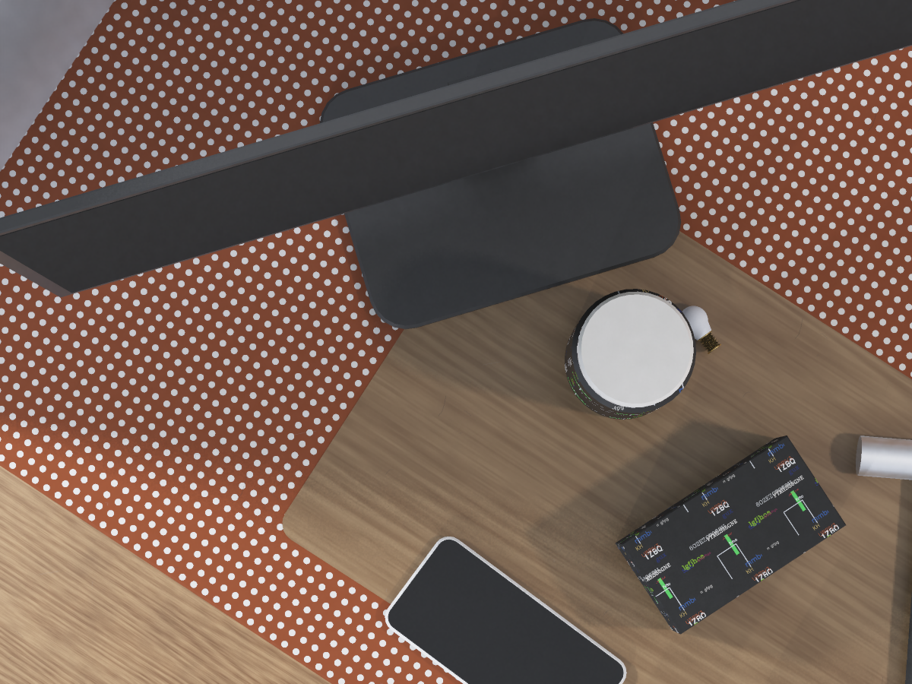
depth to the bulb seen at (701, 327) (metres) = 2.0
the jar seen at (630, 354) depth from viewpoint (metres) = 1.8
distance between the point at (683, 509) and the point at (0, 644) (metres) = 1.0
the box seen at (730, 534) z distance from camera (metres) = 1.9
